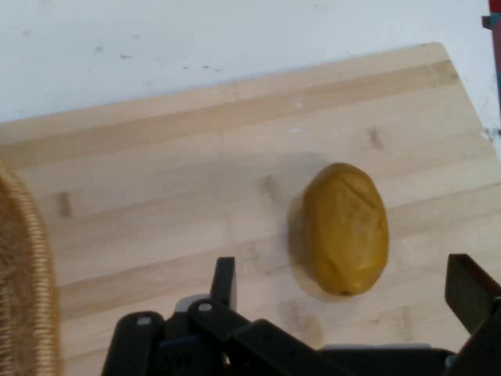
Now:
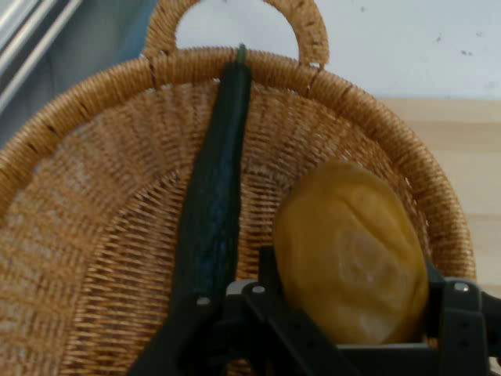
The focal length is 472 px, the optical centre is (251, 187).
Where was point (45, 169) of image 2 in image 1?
out of view
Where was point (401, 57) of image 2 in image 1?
[61, 76]
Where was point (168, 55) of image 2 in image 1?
out of view
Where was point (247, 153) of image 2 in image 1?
out of view
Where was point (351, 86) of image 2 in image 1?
out of view
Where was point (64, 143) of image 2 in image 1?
out of view
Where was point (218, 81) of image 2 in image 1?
out of view
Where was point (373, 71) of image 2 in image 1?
[35, 95]
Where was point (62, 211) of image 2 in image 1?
out of view
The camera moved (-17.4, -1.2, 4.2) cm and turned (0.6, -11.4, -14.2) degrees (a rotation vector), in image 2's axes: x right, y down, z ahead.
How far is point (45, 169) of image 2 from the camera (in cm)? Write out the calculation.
Match in image 1: out of view, so can't triangulate
Estimated depth ≈ 27.9 cm
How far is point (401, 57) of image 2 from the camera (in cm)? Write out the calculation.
Match in image 1: (61, 76)
Lens distortion: small
Without the rotation = (61, 76) rotated by (-0.6, 11.4, 14.2) degrees = (193, 57)
Disparity in x = 193 - 401 = -208 px
Pixels from centre = 193 - 251 = -58 px
Depth = (focal length * move right - pixels from centre * move ahead) / disparity = (472 * (-17.4) - (-58) * 4.2) / (-208) = (-8212.8 - (-243.6)) / (-208) = -7969.2 / (-208) = 38.3 cm
